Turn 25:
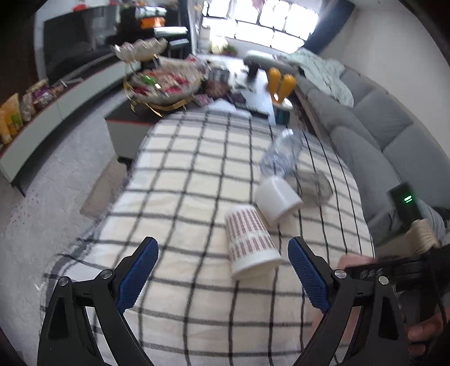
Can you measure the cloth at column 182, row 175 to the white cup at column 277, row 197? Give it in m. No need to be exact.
0.17
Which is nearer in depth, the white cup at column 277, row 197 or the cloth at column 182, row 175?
white cup
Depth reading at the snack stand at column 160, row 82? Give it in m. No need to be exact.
0.55
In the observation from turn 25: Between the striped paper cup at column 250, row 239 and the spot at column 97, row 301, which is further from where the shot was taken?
striped paper cup at column 250, row 239
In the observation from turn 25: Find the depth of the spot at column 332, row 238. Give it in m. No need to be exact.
0.29
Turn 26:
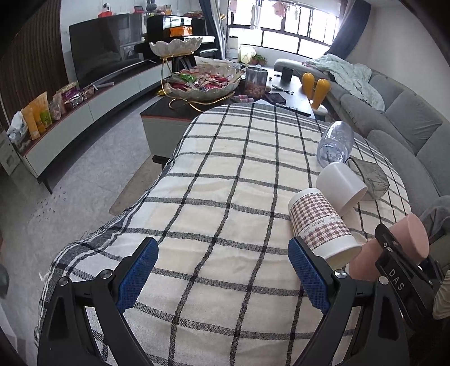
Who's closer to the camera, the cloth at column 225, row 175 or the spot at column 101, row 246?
spot at column 101, row 246
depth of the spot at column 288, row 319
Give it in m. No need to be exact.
0.14
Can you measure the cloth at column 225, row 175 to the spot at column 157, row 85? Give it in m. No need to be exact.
2.01
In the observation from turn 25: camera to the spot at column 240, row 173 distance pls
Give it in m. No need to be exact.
0.35
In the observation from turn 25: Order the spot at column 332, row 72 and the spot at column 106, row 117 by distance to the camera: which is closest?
spot at column 106, row 117
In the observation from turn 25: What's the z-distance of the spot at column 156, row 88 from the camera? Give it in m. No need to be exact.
0.52
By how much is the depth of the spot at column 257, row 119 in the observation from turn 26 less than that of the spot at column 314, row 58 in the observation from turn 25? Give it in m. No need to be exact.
1.29
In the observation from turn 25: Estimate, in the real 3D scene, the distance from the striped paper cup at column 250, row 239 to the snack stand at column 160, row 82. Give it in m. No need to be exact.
0.66
